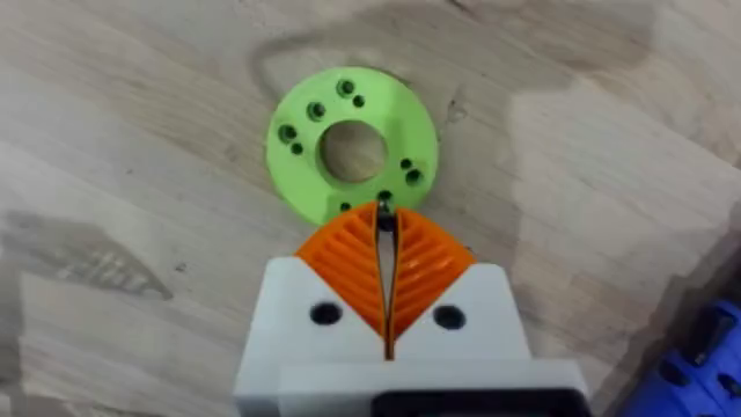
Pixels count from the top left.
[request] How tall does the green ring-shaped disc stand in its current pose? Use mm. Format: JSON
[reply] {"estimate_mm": 21}
